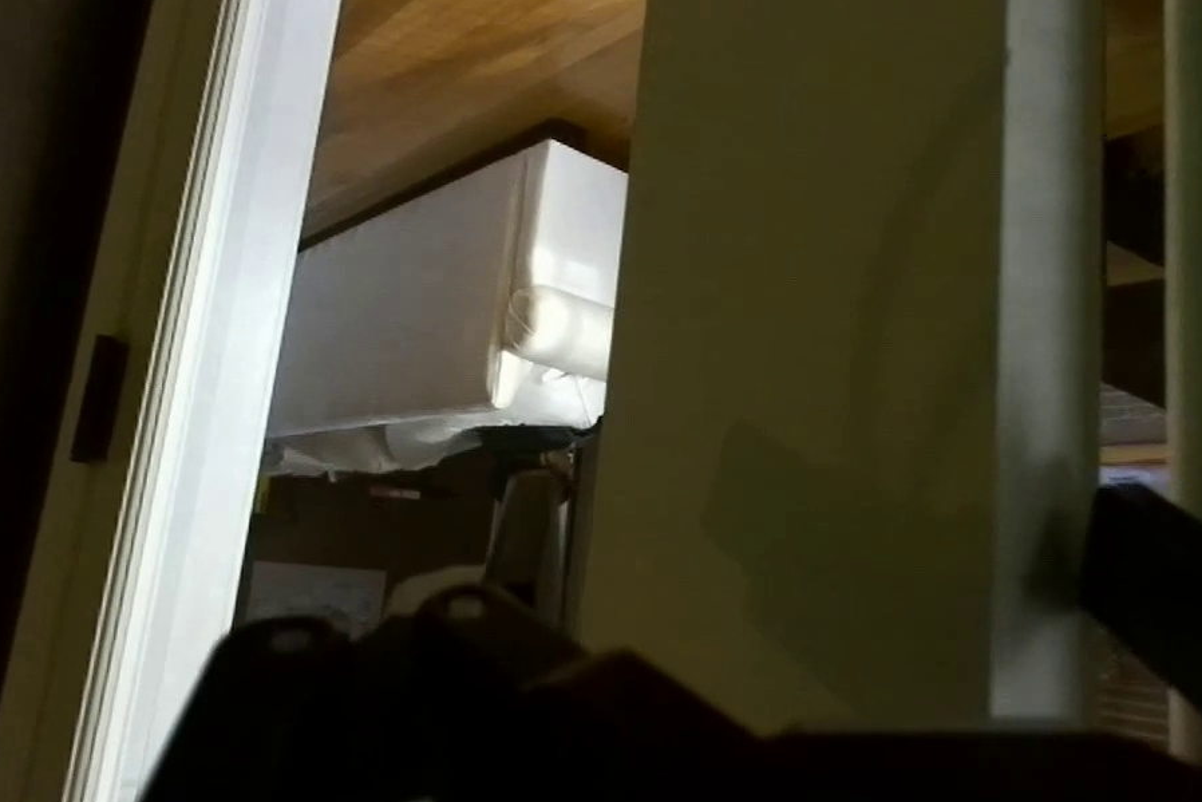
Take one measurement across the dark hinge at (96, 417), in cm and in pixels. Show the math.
Actual size ≈ 10.6 cm
Endpoints: (87, 462), (114, 338)
Size in pixels = √((114 − 87)² + (462 − 338)²) = 127 px
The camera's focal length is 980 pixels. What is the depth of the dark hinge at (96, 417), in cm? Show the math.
Distance = focal length × actual size ÷ size in pixels = 980 × 10.6 ÷ 127 = 81.8 cm
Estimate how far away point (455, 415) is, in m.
3.043
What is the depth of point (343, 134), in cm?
326.9
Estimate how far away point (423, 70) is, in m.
2.816
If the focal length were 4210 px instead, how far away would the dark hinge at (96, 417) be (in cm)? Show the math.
Distance = focal length × actual size ÷ size in pixels = 4210 × 10.6 ÷ 127 = 351.4 cm
